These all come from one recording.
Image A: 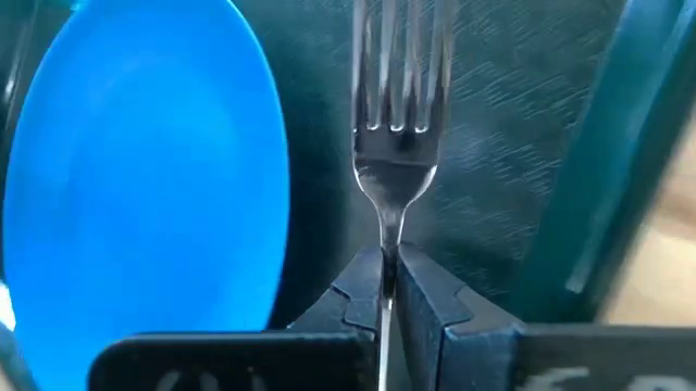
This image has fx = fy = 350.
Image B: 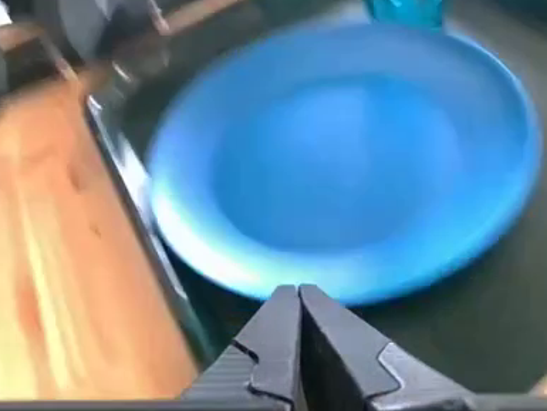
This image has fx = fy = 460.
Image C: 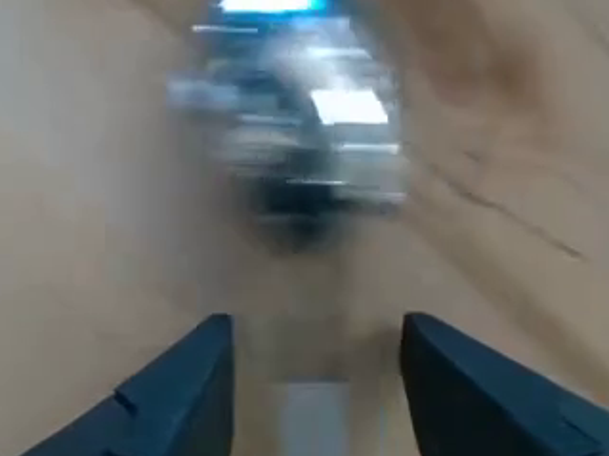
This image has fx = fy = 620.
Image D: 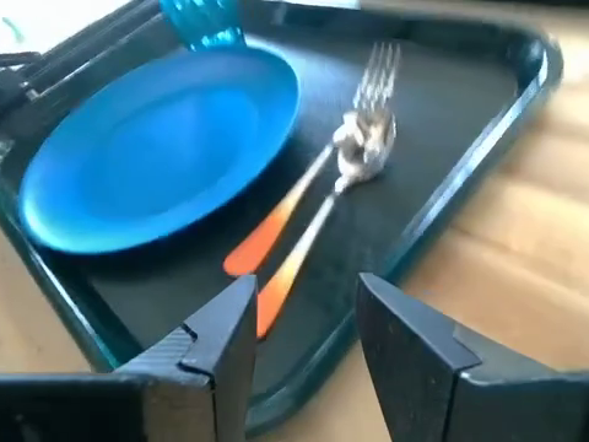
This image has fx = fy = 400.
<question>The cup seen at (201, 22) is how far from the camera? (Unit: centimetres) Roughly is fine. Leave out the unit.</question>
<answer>41</answer>
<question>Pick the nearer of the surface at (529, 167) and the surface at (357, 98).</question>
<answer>surface at (529, 167)</answer>
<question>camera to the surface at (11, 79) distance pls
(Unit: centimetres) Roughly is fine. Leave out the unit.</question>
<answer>46</answer>
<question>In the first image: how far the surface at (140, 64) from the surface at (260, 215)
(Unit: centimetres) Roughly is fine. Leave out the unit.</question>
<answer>13</answer>
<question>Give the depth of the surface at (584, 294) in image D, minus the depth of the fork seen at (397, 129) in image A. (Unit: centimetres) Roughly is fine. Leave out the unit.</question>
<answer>9</answer>
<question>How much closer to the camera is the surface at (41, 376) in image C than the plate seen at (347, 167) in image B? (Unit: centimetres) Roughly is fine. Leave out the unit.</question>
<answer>21</answer>
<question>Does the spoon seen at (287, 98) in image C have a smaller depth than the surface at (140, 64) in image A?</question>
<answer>Yes</answer>
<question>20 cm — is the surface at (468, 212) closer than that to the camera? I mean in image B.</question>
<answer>No</answer>
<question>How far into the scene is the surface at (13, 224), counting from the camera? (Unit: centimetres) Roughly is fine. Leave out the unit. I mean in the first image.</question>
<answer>24</answer>
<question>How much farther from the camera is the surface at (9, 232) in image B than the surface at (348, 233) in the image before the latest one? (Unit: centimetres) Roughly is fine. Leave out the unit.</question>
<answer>23</answer>
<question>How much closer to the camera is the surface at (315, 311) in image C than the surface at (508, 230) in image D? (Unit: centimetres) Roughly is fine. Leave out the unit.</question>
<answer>11</answer>
